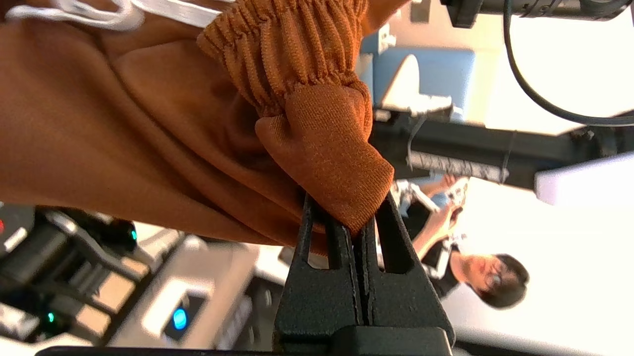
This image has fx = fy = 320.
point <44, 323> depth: 696 mm
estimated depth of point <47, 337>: 689 mm
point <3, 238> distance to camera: 643 mm
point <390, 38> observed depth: 1336 mm
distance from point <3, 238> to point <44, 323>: 208 mm
